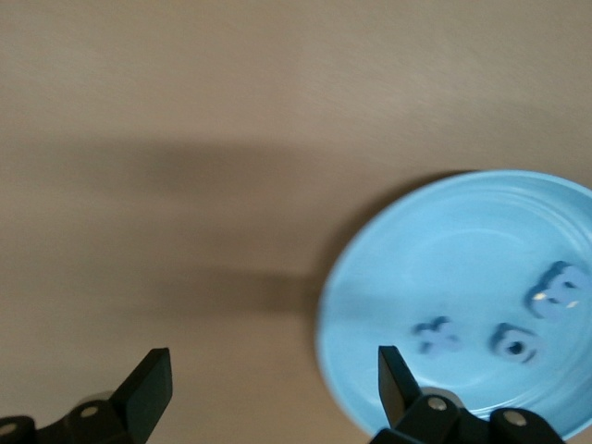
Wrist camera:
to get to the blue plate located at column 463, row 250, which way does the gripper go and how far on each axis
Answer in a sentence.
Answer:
I can touch the blue plate with my fingertips by moving 11.5 centimetres to the right, 3.6 centimetres up and 6.2 centimetres forward.
